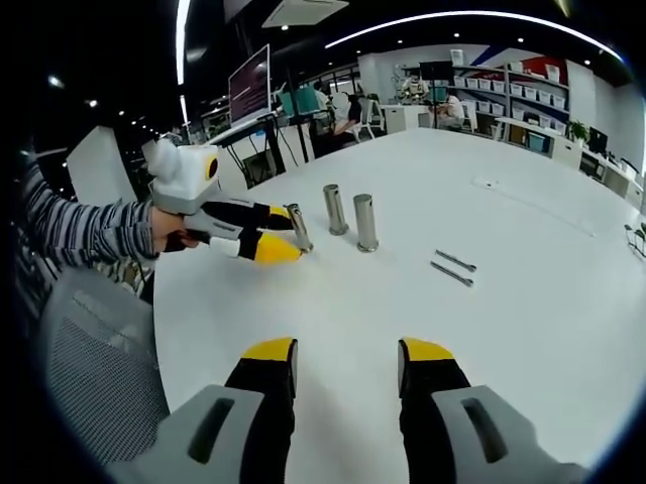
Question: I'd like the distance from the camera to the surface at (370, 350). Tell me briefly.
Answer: I'd estimate 15.2 cm.

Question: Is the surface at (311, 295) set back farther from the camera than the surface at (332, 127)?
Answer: no

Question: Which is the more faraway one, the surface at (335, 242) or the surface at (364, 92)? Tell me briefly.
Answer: It's the surface at (364, 92).

